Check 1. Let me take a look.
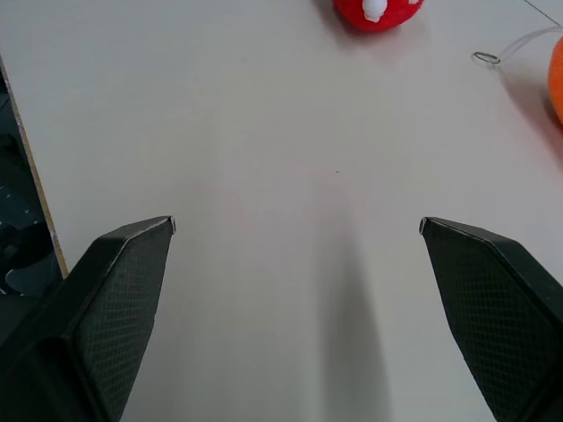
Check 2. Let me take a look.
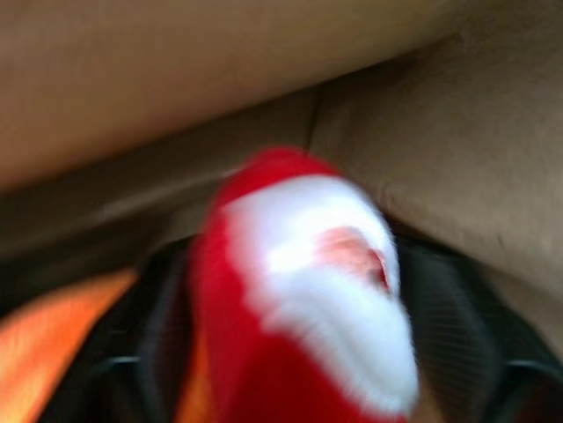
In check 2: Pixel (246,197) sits 0.07 m from the camera.
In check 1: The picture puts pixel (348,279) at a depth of 0.14 m.
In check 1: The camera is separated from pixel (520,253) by 0.07 m.
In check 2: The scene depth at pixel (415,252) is 0.08 m.
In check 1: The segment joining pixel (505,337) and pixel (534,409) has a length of 0.01 m.
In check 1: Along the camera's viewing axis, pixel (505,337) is 0.07 m out.
